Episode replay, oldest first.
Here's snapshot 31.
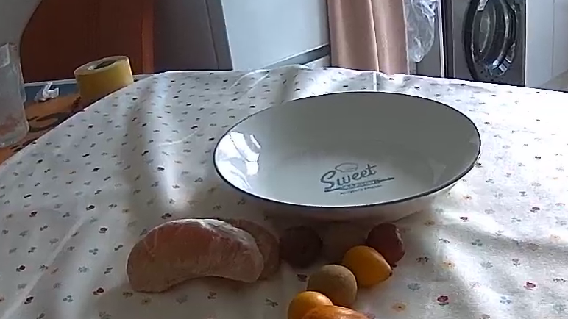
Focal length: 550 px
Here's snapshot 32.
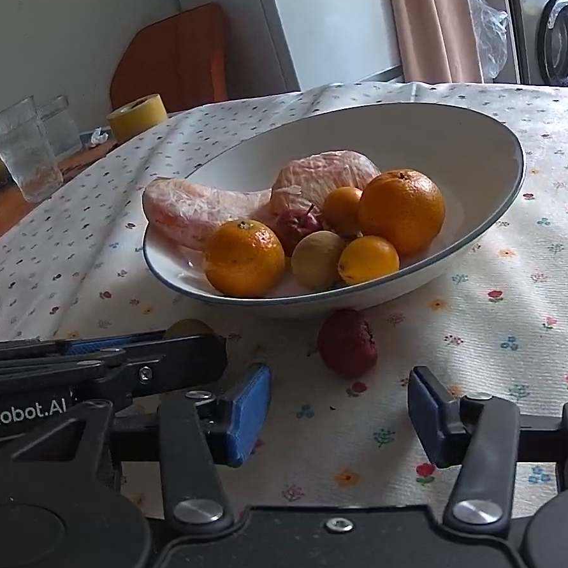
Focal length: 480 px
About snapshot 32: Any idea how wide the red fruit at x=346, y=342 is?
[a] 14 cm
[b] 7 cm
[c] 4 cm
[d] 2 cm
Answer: [d]
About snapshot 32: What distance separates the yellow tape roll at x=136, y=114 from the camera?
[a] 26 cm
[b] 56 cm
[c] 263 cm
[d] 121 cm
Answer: [b]
